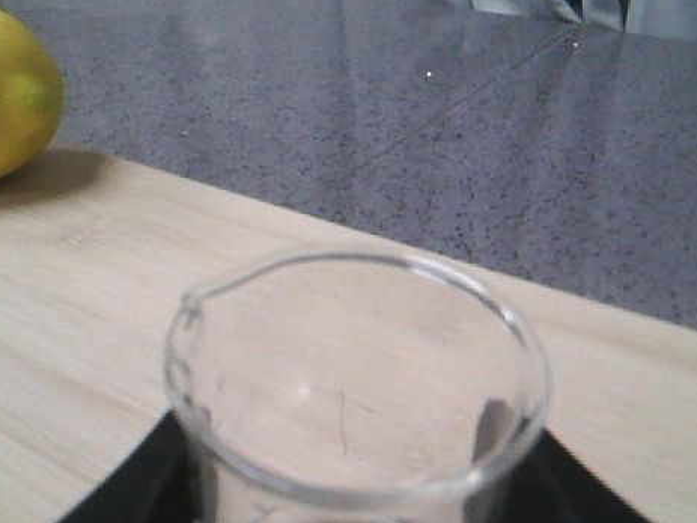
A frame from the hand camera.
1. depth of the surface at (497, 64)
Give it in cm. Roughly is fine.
43
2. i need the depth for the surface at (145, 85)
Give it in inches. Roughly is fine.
16
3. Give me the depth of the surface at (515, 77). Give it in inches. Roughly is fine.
16
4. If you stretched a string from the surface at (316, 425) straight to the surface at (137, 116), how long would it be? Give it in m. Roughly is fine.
0.28
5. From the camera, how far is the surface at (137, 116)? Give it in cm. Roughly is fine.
38
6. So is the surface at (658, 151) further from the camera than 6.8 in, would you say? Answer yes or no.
yes
